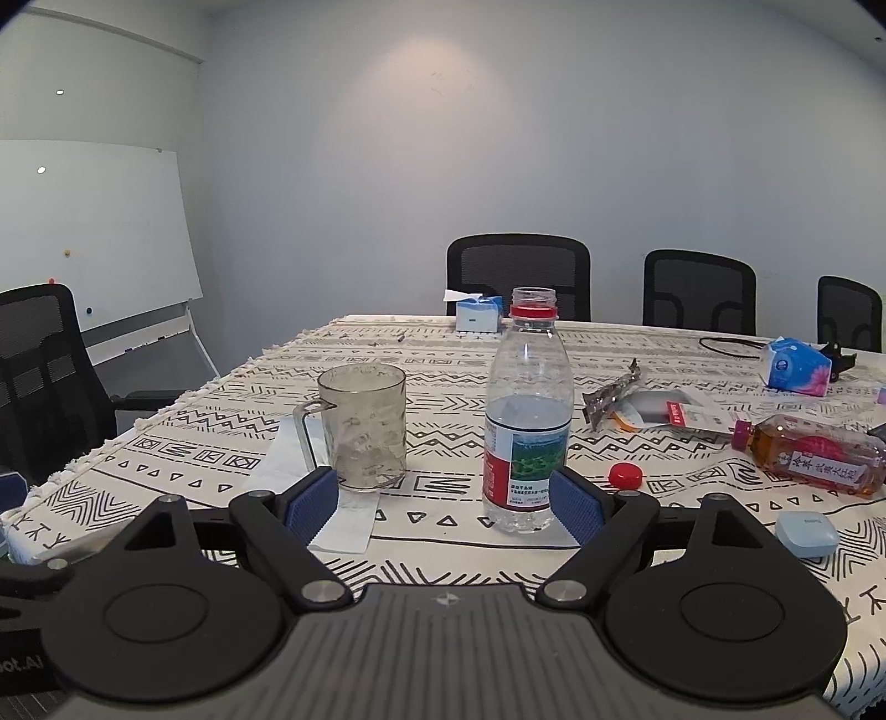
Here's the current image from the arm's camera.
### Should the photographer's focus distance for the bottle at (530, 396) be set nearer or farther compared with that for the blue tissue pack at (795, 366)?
Nearer

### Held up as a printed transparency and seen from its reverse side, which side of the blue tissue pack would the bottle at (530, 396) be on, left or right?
Right

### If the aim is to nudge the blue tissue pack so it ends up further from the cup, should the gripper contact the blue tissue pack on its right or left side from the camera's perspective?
Left

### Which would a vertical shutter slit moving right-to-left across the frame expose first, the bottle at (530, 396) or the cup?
The bottle

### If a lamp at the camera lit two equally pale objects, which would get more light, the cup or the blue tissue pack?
The cup

